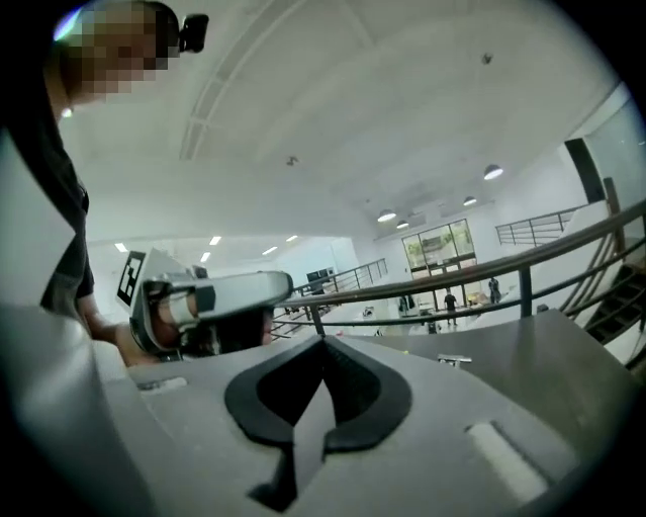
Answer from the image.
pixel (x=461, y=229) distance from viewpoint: 16.0 feet
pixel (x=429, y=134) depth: 8.0 feet
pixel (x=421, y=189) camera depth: 15.6 feet
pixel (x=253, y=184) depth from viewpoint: 8.2 feet
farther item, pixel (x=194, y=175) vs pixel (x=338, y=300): Pixel (x=194, y=175)
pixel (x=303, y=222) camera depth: 11.2 feet
